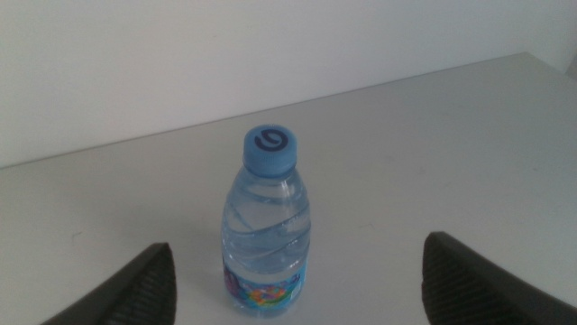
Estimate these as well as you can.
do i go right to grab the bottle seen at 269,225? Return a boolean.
false
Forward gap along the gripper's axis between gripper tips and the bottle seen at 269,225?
0.128 m
